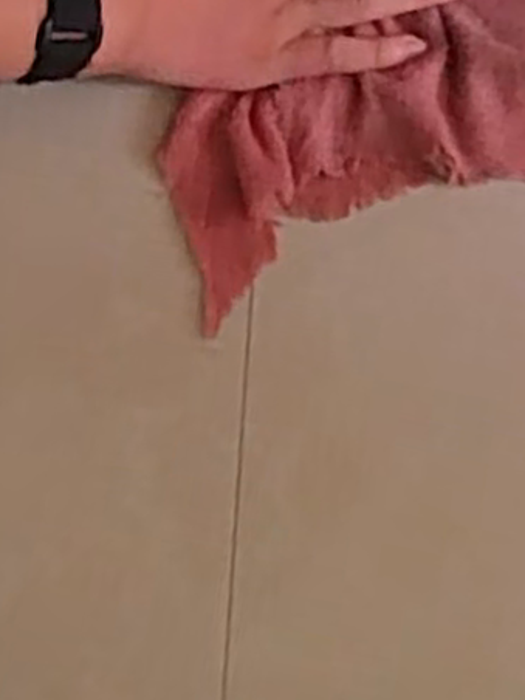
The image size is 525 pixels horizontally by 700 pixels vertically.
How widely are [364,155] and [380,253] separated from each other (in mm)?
45

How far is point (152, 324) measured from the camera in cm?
51.9

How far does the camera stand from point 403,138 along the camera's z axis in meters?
0.52

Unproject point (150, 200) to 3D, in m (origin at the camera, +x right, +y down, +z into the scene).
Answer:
(-0.051, -0.068, 0.528)

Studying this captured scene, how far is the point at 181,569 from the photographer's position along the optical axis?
50.2 cm

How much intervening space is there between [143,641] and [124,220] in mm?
180

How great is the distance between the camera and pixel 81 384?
51.6 cm

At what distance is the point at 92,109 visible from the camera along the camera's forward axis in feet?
1.75

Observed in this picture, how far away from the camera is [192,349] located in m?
0.52

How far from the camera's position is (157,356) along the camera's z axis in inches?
20.36

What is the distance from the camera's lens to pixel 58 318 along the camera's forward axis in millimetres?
522

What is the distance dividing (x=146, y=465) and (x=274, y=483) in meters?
0.06

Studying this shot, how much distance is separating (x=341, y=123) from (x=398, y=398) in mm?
126

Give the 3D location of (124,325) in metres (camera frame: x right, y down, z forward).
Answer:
(-0.061, -0.011, 0.520)

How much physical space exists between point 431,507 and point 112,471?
0.14 meters

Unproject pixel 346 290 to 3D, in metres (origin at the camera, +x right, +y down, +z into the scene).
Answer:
(0.037, -0.027, 0.522)

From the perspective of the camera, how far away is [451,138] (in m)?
0.52

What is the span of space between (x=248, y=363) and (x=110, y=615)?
0.12 meters
